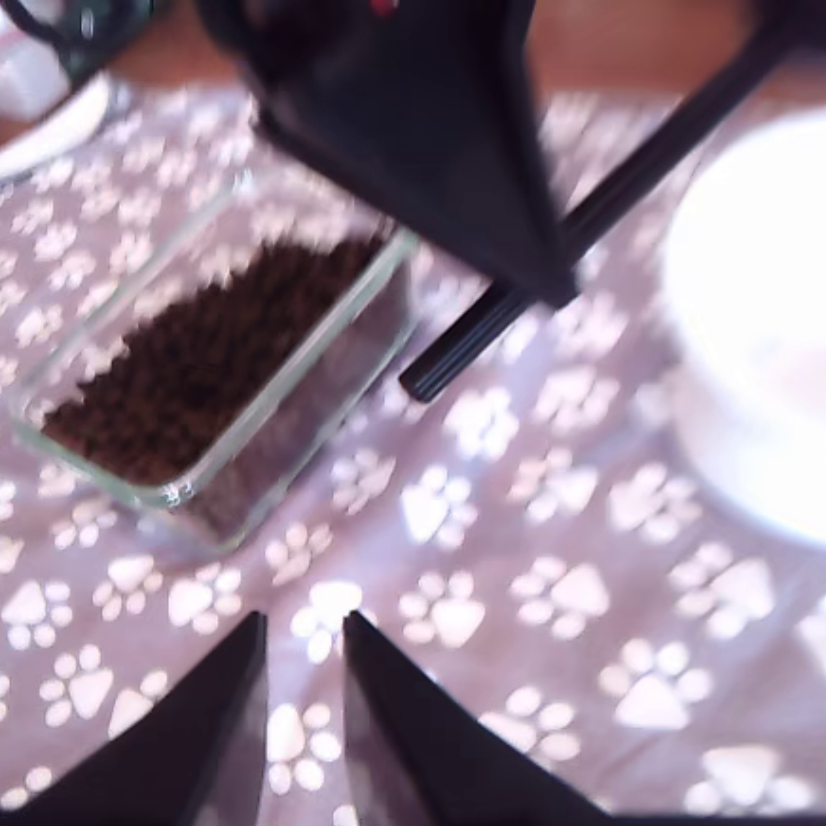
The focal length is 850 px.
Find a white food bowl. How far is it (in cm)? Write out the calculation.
Position in the image: (777, 235)
Endpoints: (774, 124), (774, 527)
Apparent size = 527 − 124 = 403 px
Real size ≈ 14.0 cm
Distance from the camera = focal length × real size / apparent size = 850 × 14.0 / 403 = 29.5 cm
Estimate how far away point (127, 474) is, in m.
0.34
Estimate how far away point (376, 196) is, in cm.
19.8
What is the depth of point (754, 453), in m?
0.29
